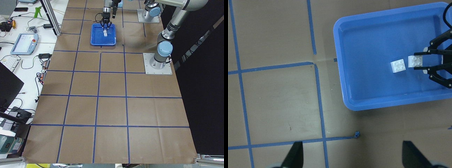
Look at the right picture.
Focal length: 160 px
Lateral shift needed to align the end effector with the tray at pixel (368, 88)? Roughly is fine. 3in right
Approach-axis distance from fingertips to the tray at pixel (368, 88), please. Roughly is fine. 13in
